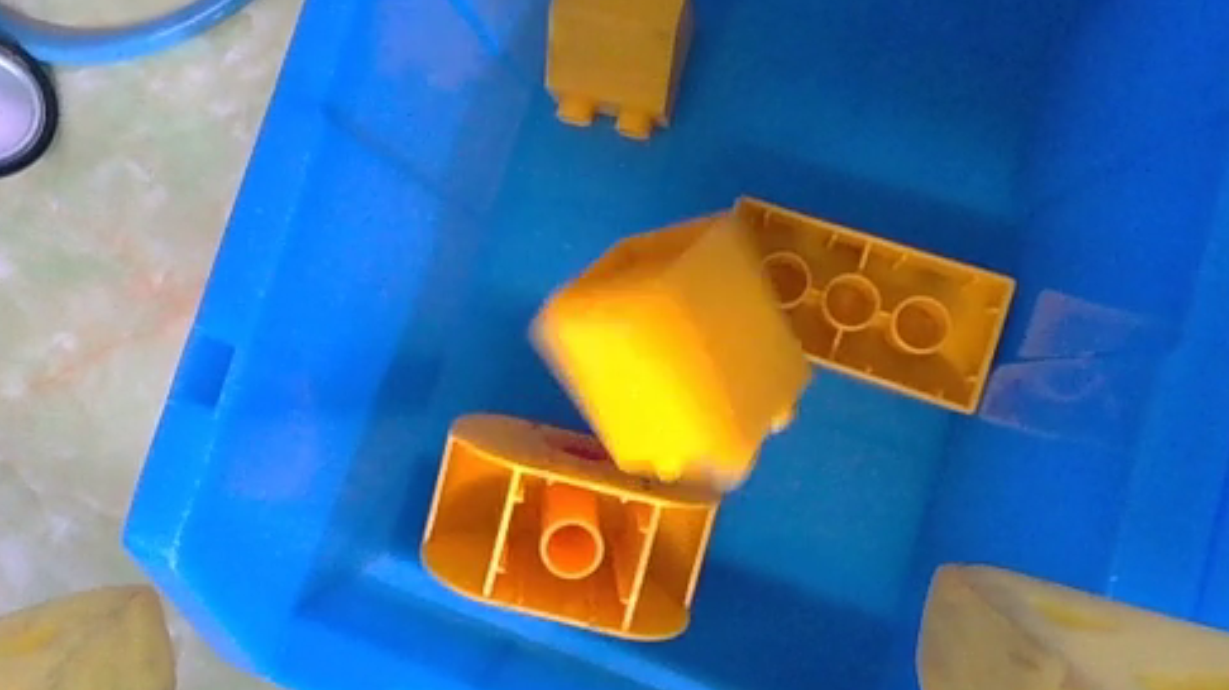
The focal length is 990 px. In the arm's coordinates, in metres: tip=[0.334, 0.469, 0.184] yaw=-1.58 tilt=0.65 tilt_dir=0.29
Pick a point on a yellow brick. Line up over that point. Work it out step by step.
Yellow brick: at (615, 24)
Spot straight below the gripper: (667, 508)
Offset right in the picture ≈ -0.008 m
Offset up in the picture ≈ 0.114 m
Picture right, in the arm's axes = (cos(yaw), sin(yaw)) = (cos(-1.58), sin(-1.58)) = (-0.009, -1.000)
Picture up, in the arm's axes = (-sin(yaw), cos(yaw)) = (1.000, -0.009)
Move = offset right × picture right + offset up × picture up = -0.008 × (-0.009, -1.000) + 0.114 × (1.000, -0.009) = (0.114, 0.007) m
Target = tip + move = (0.334, 0.469) + (0.114, 0.007) = (0.448, 0.476) m
Distance to move = √(0.114² + 0.007²) = 0.114 m
Already lined up (within 0.02 m)? 0.114 ≥ 0.02, so no
